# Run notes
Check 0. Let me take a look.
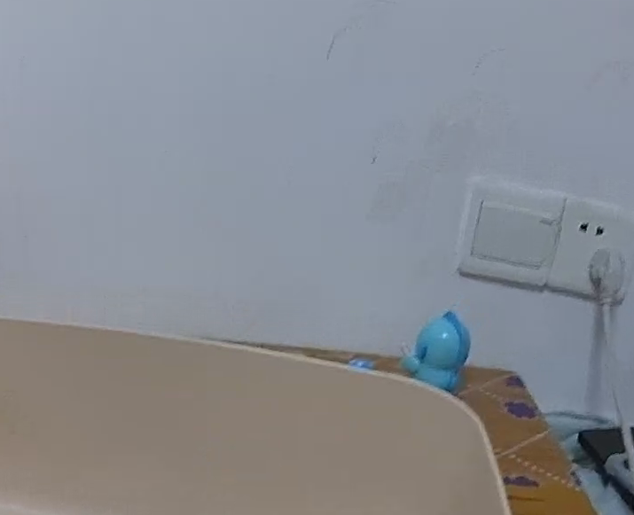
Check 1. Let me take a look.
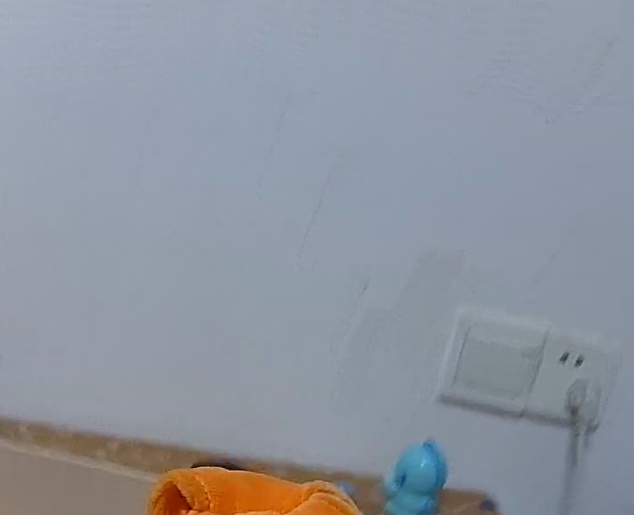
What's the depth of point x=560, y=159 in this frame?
Around 57.6cm

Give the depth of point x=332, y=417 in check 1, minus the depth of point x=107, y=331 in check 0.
30.2cm

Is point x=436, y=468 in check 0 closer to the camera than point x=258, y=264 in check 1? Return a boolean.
True

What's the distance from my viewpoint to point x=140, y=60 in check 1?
Around 54.8cm

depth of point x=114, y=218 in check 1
Around 57.0cm

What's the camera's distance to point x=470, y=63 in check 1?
Around 56.0cm

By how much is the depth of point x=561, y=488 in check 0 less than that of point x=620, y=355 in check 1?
17.9cm

